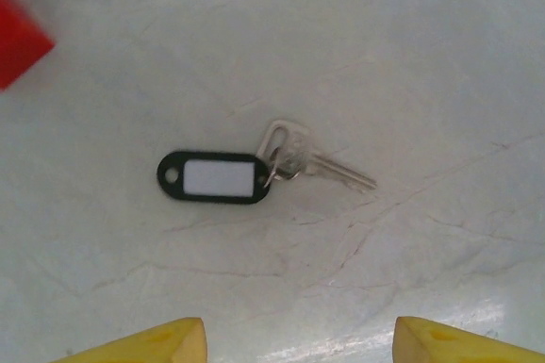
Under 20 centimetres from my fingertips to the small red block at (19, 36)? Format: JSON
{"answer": true}

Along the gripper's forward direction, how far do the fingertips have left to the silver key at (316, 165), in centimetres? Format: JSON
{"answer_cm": 8.3}

